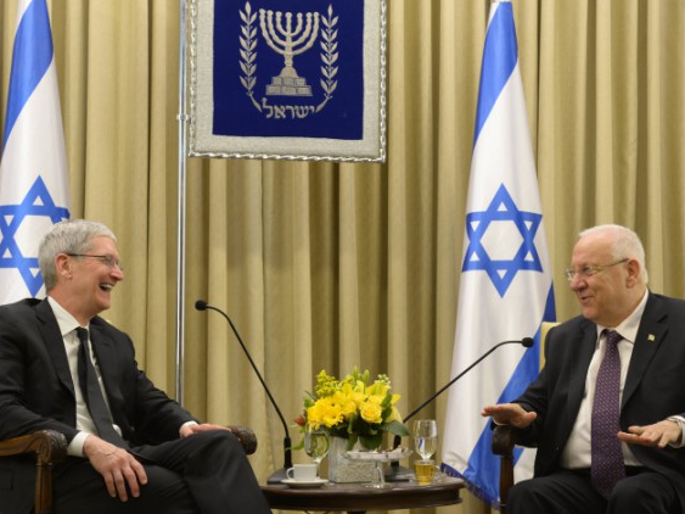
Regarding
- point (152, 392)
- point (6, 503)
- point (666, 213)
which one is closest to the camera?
point (6, 503)

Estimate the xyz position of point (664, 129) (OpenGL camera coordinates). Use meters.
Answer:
(1.67, 0.66, -6.21)

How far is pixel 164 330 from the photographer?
5.52 m

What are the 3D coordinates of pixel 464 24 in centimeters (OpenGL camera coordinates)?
(61, 117, -604)

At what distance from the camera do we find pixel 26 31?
5099mm

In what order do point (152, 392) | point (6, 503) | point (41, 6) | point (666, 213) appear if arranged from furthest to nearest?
1. point (666, 213)
2. point (41, 6)
3. point (152, 392)
4. point (6, 503)

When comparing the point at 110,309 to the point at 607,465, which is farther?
the point at 110,309

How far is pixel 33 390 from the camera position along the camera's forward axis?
389 cm

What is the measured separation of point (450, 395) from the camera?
539 centimetres

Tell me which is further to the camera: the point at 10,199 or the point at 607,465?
the point at 10,199

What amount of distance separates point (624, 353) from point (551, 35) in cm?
235

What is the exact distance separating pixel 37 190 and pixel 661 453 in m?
2.72

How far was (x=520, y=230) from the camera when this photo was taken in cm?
543

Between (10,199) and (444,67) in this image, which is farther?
(444,67)

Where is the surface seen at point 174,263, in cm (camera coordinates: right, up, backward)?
(-79, -3, -565)

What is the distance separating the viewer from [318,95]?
535 centimetres

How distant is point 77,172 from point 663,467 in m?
2.97

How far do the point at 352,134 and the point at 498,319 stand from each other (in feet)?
3.47

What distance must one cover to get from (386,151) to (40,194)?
5.40 ft

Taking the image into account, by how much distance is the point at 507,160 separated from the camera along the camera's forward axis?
5488 millimetres

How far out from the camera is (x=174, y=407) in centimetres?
427

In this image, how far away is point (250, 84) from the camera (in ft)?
17.3

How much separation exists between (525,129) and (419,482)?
2.14 m
